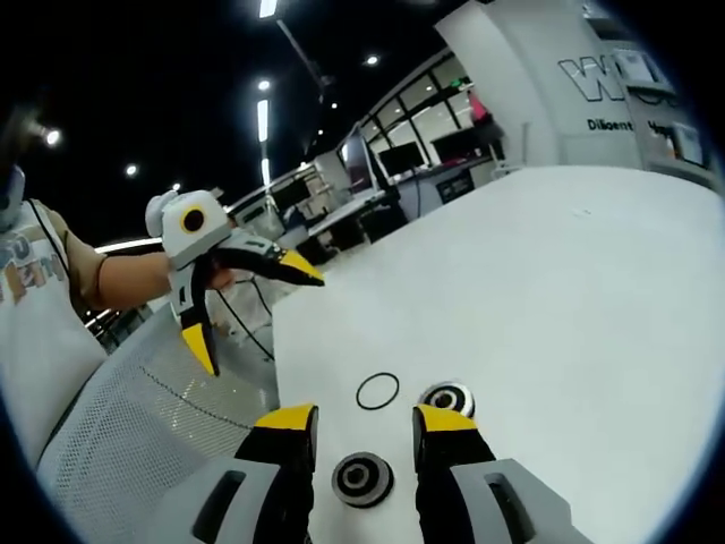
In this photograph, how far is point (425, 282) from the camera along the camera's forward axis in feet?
1.146

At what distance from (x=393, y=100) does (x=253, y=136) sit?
88.66 inches

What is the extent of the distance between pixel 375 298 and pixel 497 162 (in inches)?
84.81

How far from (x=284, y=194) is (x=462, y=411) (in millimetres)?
3422

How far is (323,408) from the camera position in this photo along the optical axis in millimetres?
217

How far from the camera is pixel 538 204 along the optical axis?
41.3 centimetres

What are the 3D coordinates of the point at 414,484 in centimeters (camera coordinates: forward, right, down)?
(11.8, 3.2, 13.2)

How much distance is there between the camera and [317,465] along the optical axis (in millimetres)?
158

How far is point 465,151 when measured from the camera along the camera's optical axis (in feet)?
7.470

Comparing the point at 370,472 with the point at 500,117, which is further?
the point at 500,117

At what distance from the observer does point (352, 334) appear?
312 millimetres

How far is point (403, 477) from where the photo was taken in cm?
12.6

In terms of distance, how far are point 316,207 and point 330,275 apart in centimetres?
363.3

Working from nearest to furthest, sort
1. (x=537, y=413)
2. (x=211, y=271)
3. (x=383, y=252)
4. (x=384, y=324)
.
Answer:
(x=537, y=413), (x=211, y=271), (x=384, y=324), (x=383, y=252)

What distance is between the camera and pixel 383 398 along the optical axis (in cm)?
20.1

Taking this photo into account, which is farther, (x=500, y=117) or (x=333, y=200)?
(x=333, y=200)

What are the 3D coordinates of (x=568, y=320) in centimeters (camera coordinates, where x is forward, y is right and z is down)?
(16.5, 19.1, 3.1)

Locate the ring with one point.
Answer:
[376, 391]
